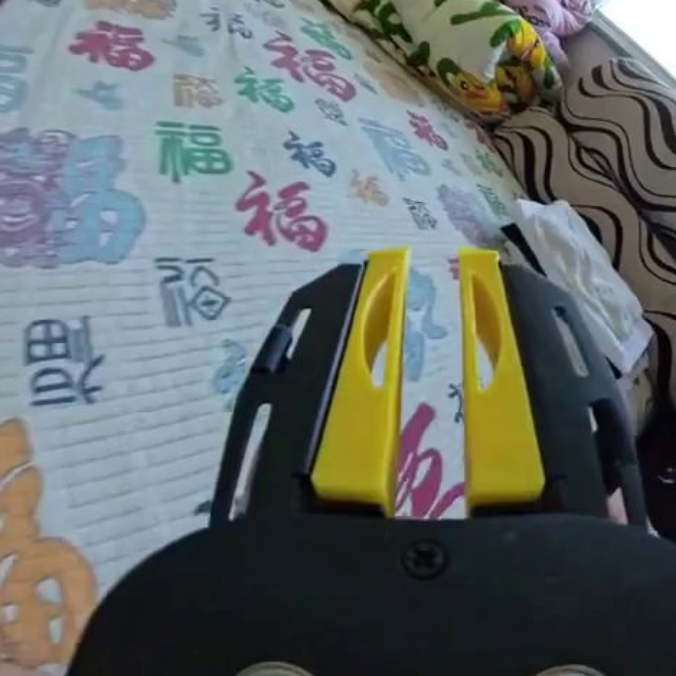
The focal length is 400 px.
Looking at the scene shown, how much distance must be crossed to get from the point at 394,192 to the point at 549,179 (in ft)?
1.983

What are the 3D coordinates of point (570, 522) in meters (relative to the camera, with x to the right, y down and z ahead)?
(0.032, 0.029, 0.051)

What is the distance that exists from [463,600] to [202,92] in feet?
1.900

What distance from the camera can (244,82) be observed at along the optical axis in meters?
0.513

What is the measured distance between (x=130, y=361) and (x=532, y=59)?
3.996ft

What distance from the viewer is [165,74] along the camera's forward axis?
1.451ft

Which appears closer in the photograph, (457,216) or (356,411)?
(356,411)

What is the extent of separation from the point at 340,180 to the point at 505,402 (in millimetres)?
507

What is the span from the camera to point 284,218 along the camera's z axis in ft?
1.443

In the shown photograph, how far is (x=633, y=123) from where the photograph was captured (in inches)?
29.08

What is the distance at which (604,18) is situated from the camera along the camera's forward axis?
100.3 cm

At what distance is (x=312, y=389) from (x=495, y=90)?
4.016ft

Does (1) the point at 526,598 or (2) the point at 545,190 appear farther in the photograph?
(2) the point at 545,190

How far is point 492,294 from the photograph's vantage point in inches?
3.75

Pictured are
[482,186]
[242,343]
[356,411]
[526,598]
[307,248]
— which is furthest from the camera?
[482,186]

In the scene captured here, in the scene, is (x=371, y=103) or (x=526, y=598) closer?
(x=526, y=598)

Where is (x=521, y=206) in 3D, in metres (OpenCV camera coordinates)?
(0.321, -0.226, 0.632)

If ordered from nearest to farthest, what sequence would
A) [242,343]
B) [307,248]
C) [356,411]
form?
[356,411] < [242,343] < [307,248]

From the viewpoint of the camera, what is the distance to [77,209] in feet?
1.034

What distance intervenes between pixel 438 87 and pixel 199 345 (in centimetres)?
105.9

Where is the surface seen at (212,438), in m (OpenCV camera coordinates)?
(-0.095, 0.077, 0.302)

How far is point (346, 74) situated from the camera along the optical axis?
2.377 feet

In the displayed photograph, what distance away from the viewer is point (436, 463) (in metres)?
0.383
